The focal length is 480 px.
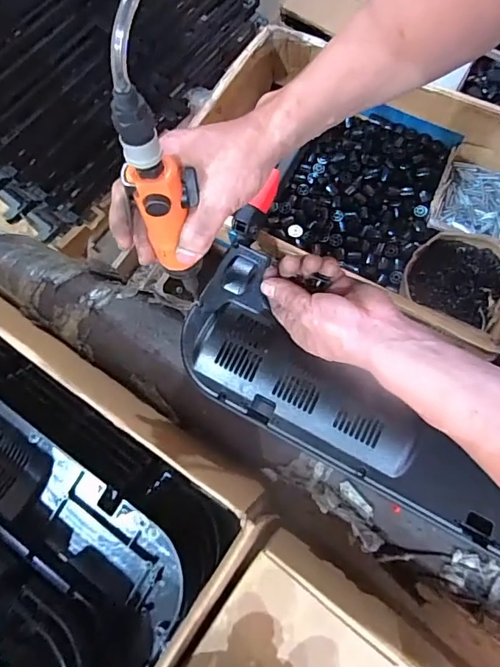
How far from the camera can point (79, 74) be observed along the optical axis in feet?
3.998

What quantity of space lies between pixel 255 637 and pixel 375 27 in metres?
0.520

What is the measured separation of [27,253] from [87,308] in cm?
12.6

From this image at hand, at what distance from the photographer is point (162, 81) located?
4.575 ft

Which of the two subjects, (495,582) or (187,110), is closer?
(495,582)

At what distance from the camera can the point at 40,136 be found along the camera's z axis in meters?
1.330

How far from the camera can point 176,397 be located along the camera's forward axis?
593 millimetres

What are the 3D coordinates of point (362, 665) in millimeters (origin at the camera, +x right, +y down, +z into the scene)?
(98, 278, 457)

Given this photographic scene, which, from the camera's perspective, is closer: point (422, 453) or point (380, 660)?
point (380, 660)

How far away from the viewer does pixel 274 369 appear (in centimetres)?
52.5

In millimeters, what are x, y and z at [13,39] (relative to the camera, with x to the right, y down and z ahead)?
(-536, -668, 1043)

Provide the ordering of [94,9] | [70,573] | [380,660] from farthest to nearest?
[94,9] → [70,573] → [380,660]

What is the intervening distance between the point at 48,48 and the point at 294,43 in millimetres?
727

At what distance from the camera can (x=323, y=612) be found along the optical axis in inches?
18.38

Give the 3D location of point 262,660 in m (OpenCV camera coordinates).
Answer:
(0.013, 0.275, 0.467)

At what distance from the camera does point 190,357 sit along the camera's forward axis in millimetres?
543

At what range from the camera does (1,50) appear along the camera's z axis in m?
1.047

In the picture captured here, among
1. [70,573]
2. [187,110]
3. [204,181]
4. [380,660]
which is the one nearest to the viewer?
[204,181]

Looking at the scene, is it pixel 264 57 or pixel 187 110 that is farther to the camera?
pixel 187 110

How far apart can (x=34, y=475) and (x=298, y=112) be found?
1.655ft

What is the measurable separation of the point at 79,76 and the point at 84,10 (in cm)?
17.1

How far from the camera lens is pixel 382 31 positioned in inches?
13.06

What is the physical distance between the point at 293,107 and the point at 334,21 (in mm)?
530
